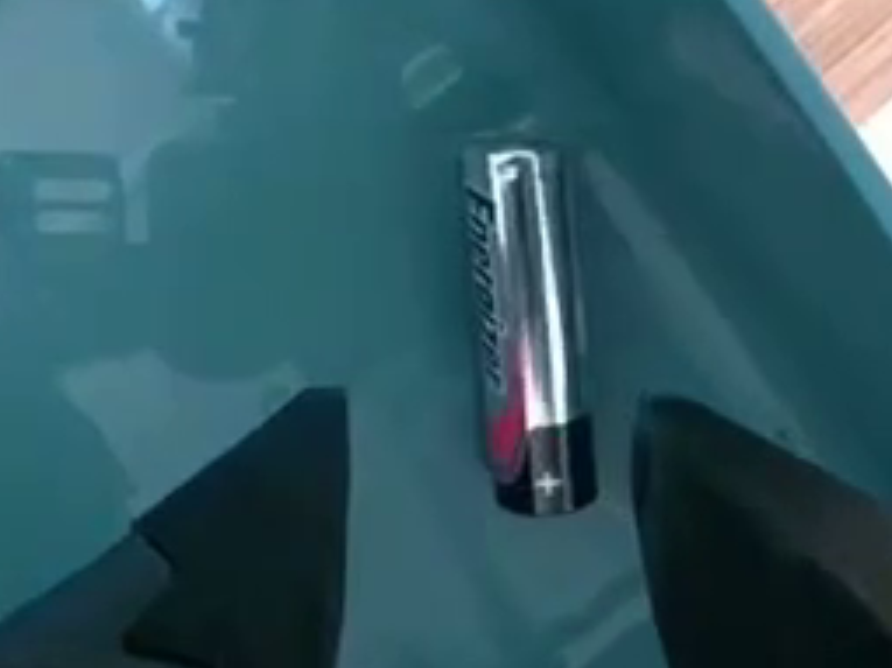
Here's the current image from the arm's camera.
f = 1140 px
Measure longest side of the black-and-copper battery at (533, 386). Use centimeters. 4.7 cm.
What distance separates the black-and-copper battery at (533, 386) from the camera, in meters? 0.140 m.
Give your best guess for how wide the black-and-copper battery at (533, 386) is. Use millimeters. 13 mm.
